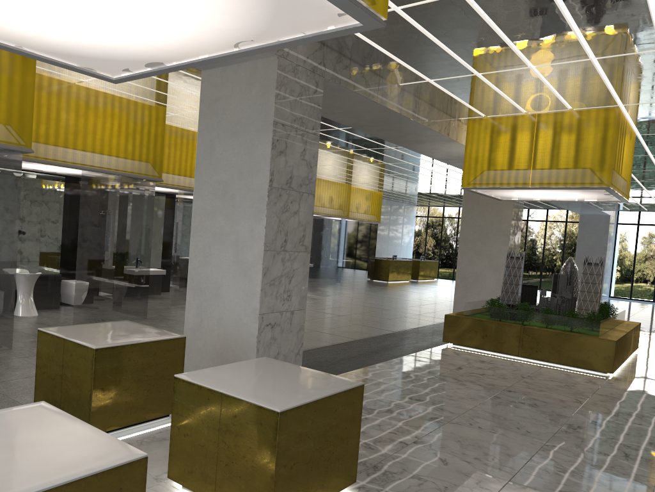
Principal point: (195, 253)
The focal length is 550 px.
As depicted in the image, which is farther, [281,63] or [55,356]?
[281,63]

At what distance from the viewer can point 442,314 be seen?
69.3 feet

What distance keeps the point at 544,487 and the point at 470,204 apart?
49.4 feet

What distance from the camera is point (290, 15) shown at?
12.5ft

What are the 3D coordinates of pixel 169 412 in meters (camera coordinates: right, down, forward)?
(-0.35, 2.13, 7.38)

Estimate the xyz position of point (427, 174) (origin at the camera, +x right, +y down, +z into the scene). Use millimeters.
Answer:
(10780, -3684, 25252)

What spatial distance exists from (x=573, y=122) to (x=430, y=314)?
32.9ft

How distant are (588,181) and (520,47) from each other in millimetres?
5131

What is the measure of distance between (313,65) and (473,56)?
110 inches

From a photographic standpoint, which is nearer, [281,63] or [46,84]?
[281,63]

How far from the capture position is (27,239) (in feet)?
48.9

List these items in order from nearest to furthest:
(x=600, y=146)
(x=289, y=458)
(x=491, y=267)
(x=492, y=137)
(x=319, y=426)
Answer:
(x=289, y=458), (x=319, y=426), (x=600, y=146), (x=492, y=137), (x=491, y=267)

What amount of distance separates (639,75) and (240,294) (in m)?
8.18

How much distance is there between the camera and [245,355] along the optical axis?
8.74m

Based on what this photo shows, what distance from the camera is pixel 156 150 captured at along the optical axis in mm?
14933

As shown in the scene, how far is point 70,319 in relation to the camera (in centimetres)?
1444

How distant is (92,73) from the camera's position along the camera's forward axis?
5.58 metres

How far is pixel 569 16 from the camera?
25.0 ft

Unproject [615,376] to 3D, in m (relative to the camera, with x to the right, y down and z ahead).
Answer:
(9.46, 2.74, 12.28)

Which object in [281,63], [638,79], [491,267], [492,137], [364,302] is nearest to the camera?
[281,63]

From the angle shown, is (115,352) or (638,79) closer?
(115,352)

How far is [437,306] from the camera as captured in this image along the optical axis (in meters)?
23.9

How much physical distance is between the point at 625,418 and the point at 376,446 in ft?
17.3
